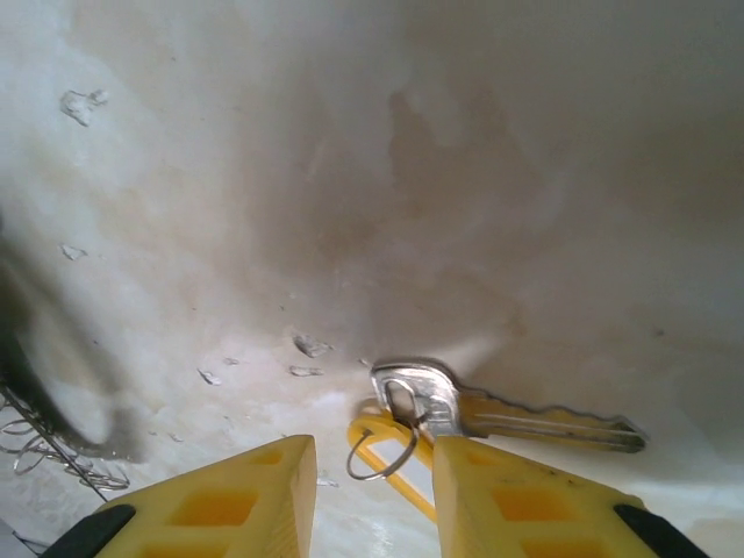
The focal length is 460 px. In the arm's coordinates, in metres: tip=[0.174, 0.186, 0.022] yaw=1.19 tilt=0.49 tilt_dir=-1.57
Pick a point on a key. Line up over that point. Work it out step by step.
Key: pixel (512, 420)
Spot straight below the gripper: (401, 408)
Error right in the image ≈ 0.024 m
Error up in the image ≈ 0.008 m, after correcting for the viewing angle (in raw pixels, the point is below the landing spot)
Image right, in the arm's axes = (cos(yaw), sin(yaw)) = (cos(1.19), sin(1.19)) = (0.372, 0.928)
Image up, in the arm's axes = (-sin(yaw), cos(yaw)) = (-0.928, 0.372)
Move = error right · image right + error up · image up = 0.024 · (0.372, 0.928) + 0.008 · (-0.928, 0.372) = (0.002, 0.025) m
New position = tip + move = (0.174, 0.186) + (0.002, 0.025) = (0.176, 0.211) m
Length of the move = √(0.002² + 0.025²) = 0.025 m
Lined up before the move (within 0.02 m)? 0.025 ≥ 0.02, so no
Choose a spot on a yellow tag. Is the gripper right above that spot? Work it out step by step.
Yellow tag: pixel (401, 479)
Spot straight below the gripper: (401, 408)
Error right in the image ≈ 0.002 m
Error up in the image ≈ -0.027 m
Image right, in the arm's axes = (cos(yaw), sin(yaw)) = (cos(1.19), sin(1.19)) = (0.372, 0.928)
Image up, in the arm's axes = (-sin(yaw), cos(yaw)) = (-0.928, 0.372)
Move = error right · image right + error up · image up = 0.002 · (0.372, 0.928) + (-0.027) · (-0.928, 0.372) = (0.026, -0.008) m
New position = tip + move = (0.174, 0.186) + (0.026, -0.008) = (0.200, 0.178) m
Length of the move = √(0.026² + (-0.008)²) = 0.027 m
Lined up (within 0.02 m)? 0.027 ≥ 0.02, so no
